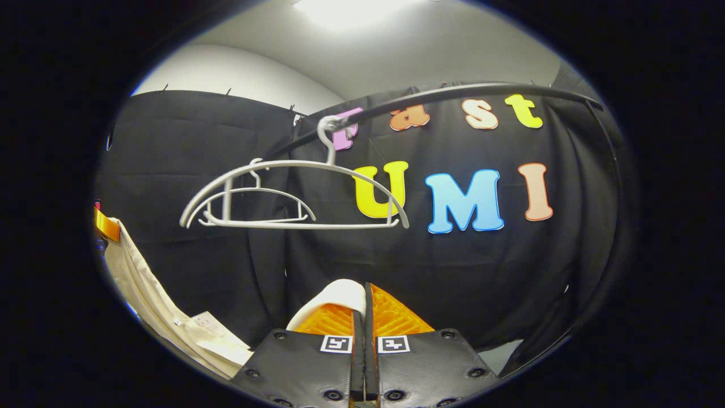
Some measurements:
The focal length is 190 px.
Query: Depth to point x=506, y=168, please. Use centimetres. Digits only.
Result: 61.3
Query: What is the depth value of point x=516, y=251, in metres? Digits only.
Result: 0.576
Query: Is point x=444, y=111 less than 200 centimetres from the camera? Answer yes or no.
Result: yes
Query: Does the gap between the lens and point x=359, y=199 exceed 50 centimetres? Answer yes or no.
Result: yes
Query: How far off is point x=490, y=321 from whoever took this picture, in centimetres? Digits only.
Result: 60.1
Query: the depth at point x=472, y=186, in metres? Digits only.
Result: 0.692
